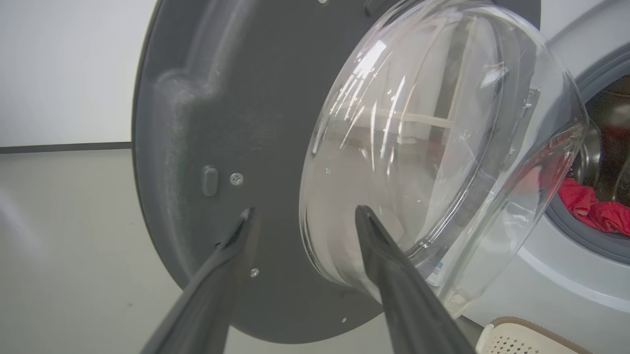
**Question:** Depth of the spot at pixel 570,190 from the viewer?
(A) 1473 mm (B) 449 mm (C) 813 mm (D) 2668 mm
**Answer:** (B)

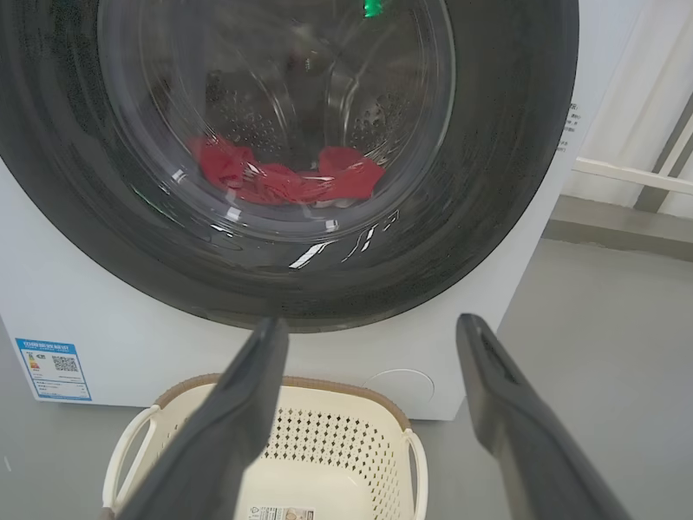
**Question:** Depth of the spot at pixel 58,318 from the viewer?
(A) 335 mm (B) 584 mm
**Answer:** (B)

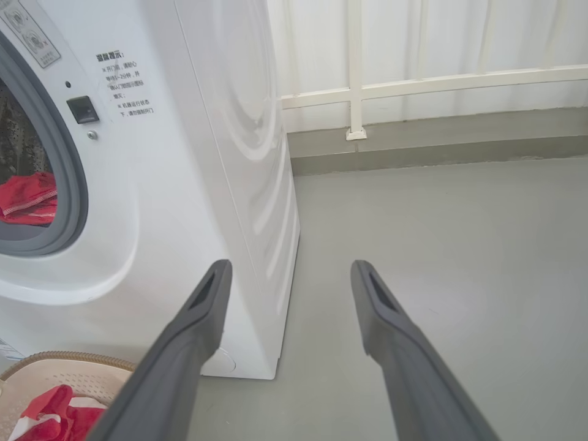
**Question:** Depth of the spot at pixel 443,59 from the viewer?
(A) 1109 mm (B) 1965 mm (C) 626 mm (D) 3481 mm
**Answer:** (A)

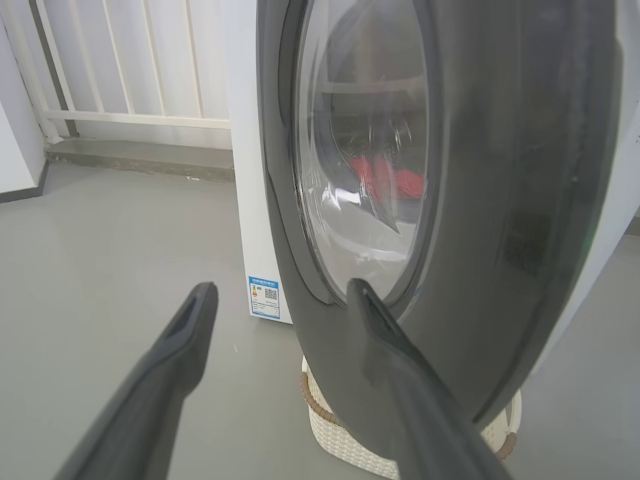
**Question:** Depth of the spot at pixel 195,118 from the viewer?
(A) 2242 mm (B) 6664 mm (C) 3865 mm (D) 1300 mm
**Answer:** (D)

